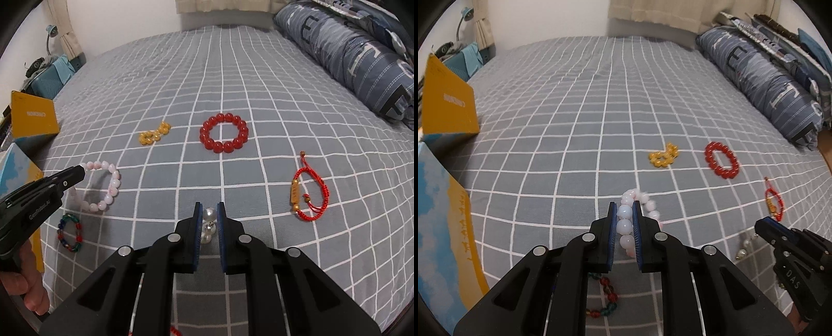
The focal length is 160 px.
| nearer the camera, the spot at pixel (673, 225) or the bedspread at (612, 90) | spot at pixel (673, 225) |
| foreground pick, the spot at pixel (671, 123) vs the spot at pixel (582, 74) | spot at pixel (671, 123) |
| the spot at pixel (591, 235) depth (from camera) (centimeters) | 7.4 |
| farther from lens, the spot at pixel (709, 126) or the spot at pixel (551, 218) | spot at pixel (709, 126) |
| distance from camera to the spot at pixel (513, 165) (centimeters) | 19.5 |
| point-to-point distance the bedspread at (612, 90)–the spot at pixel (513, 165) (centimeters) | 28.9 |
